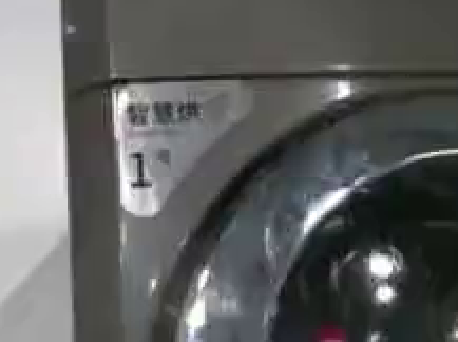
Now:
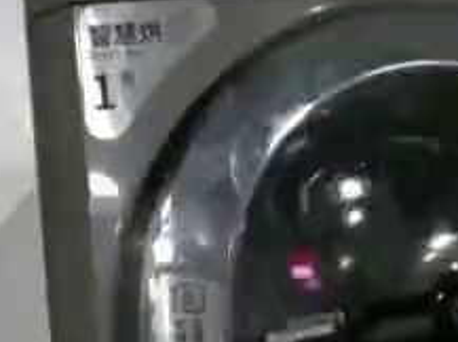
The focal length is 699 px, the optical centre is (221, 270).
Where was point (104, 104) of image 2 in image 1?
[140, 182]
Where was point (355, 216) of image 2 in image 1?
[386, 294]
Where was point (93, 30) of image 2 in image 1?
[131, 109]
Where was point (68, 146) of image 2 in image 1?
[103, 224]
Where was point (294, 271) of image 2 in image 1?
out of view
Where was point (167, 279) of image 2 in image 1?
out of view
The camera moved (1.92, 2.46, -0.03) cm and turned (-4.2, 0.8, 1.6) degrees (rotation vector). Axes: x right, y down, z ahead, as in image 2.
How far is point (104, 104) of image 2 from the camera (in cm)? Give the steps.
In image 1: (140, 182)
Lens distortion: small
Without the rotation = (140, 182) rotated by (4.2, -0.8, -1.6) degrees = (126, 132)
Parallax in y = 132 − 104 = 28 px
Pixels from centre = 132 − 270 = -138 px
Depth = (focal length × move down − pixels from centre × move ahead) ÷ parallax = (699 × 2.46 − (-138) × (-0.03)) ÷ 28 = (1719.54 − 4.14) ÷ 28 = 1715.4 ÷ 28 = 61.3 cm
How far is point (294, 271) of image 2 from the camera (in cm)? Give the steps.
In image 1: out of view, so can't triangulate
Depth ≈ 64.1 cm
